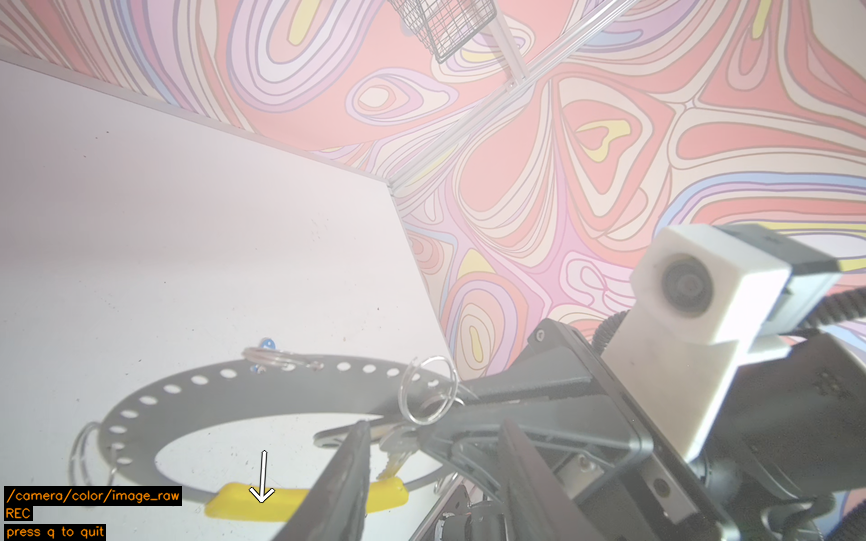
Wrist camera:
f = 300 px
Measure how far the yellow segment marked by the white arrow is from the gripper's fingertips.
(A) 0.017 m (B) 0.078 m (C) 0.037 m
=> B
